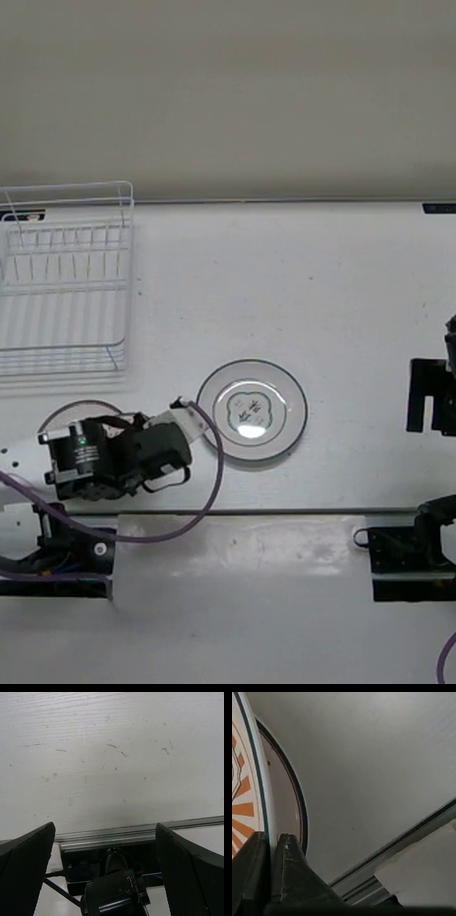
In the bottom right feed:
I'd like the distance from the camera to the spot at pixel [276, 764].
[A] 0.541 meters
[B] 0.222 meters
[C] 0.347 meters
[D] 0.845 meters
B
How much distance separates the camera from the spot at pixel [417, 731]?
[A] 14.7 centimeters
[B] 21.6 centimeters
B
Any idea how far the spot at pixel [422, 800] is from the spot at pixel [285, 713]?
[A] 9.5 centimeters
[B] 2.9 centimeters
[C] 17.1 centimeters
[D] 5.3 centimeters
A
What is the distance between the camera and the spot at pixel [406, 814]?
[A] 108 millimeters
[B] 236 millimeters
B
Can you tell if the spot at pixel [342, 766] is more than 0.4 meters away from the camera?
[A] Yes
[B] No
B
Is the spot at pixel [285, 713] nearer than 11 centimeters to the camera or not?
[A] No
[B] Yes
A
